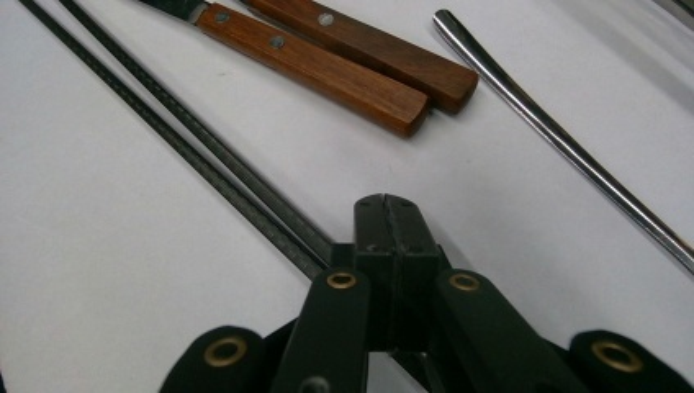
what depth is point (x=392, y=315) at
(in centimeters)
Point (x=392, y=315) sits about 7.3 cm away.
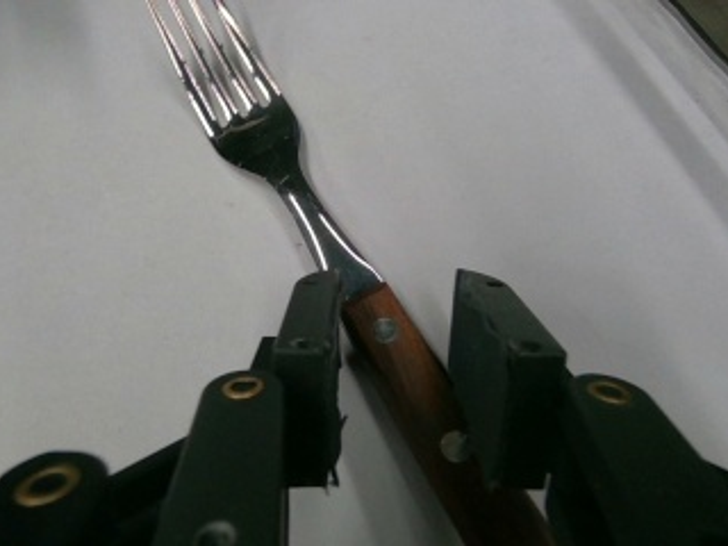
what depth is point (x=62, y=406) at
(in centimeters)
Point (x=62, y=406) sits about 10.6 cm away.
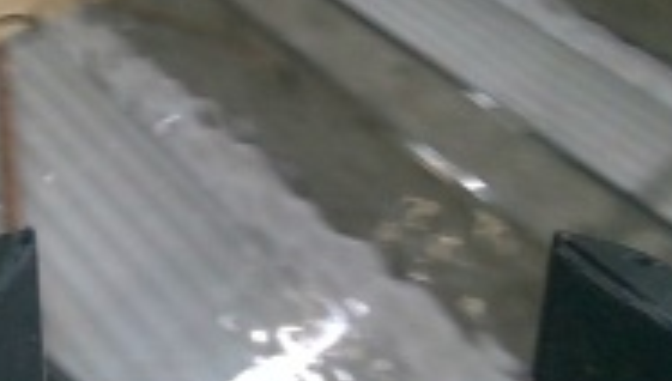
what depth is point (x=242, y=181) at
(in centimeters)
Point (x=242, y=181) sits about 24.3 cm away.
